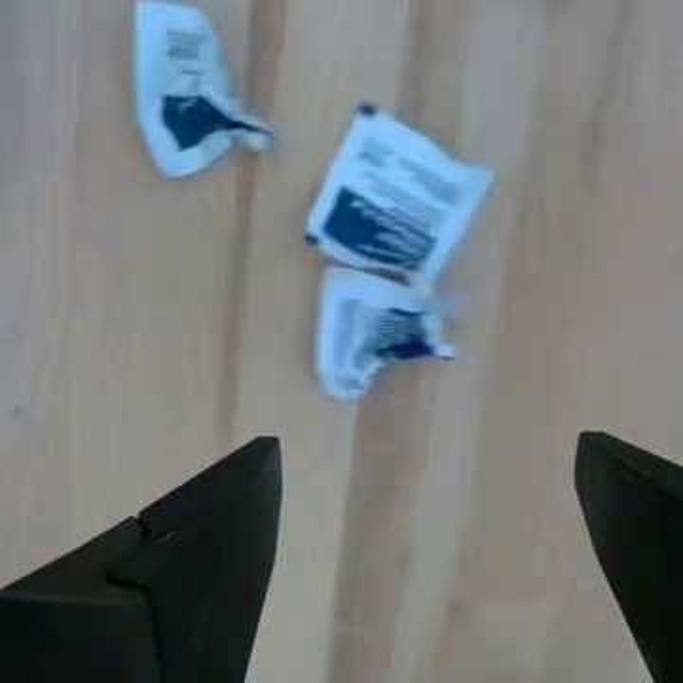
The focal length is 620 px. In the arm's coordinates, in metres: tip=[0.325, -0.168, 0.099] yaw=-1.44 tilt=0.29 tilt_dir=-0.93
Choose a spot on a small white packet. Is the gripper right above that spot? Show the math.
Small white packet: at (194, 120)
Spot straight below the gripper: (327, 347)
Error right in the picture: about -0.038 m
Error up in the picture: about 0.070 m
Picture right, in the arm's axes = (cos(yaw), sin(yaw)) = (cos(-1.44), sin(-1.44)) = (0.130, -0.991)
Picture up, in the arm's axes = (-sin(yaw), cos(yaw)) = (0.991, 0.130)
Move = error right * picture right + error up * picture up = -0.038 * (0.130, -0.991) + 0.070 * (0.991, 0.130) = (0.064, 0.047) m
Goal = tip + move = (0.325, -0.168) + (0.064, 0.047) = (0.389, -0.121) m
Length of the move = sqrt(0.064^2 + 0.047^2) = 0.079 m
Lined up (within 0.02 m)? 0.079 >= 0.02, so no
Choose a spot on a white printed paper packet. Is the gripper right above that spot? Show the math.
White printed paper packet: at (378, 315)
Spot straight below the gripper: (327, 347)
Error right in the picture: about 0.016 m
Error up in the picture: about 0.010 m
Picture right, in the arm's axes = (cos(yaw), sin(yaw)) = (cos(-1.44), sin(-1.44)) = (0.130, -0.991)
Picture up, in the arm's axes = (-sin(yaw), cos(yaw)) = (0.991, 0.130)
Move = error right * picture right + error up * picture up = 0.016 * (0.130, -0.991) + 0.010 * (0.991, 0.130) = (0.012, -0.015) m
Goal = tip + move = (0.325, -0.168) + (0.012, -0.015) = (0.337, -0.183) m
Length of the move = sqrt(0.012^2 + (-0.015)^2) = 0.019 m
Lined up (within 0.02 m)? 0.019 < 0.02, so yes
